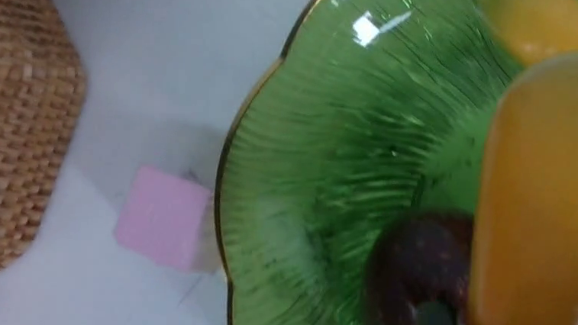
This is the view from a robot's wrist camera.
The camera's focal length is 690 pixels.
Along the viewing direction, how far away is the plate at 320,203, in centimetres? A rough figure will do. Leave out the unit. 29
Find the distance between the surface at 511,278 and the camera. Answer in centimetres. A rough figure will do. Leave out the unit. 9
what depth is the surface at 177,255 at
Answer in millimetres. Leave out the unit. 285
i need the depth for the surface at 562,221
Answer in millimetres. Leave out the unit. 85
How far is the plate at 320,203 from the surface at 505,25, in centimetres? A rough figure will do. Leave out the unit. 10
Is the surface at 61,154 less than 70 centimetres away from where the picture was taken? yes
